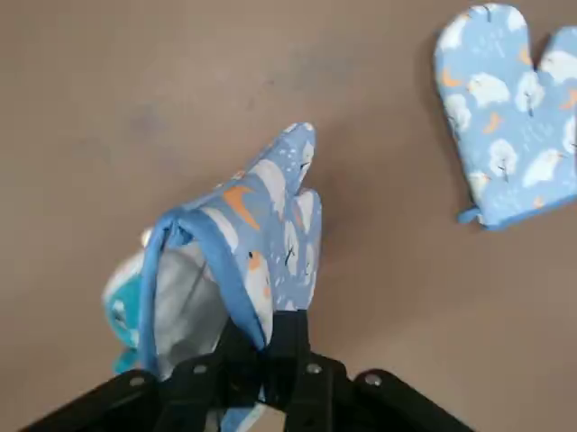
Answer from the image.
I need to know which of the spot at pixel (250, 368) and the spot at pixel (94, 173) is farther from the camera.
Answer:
The spot at pixel (94, 173).
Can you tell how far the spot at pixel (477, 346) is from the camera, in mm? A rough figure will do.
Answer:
528 mm.
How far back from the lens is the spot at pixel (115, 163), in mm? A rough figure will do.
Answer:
418 mm.
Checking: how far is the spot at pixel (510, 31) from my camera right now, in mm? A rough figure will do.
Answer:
380 mm.
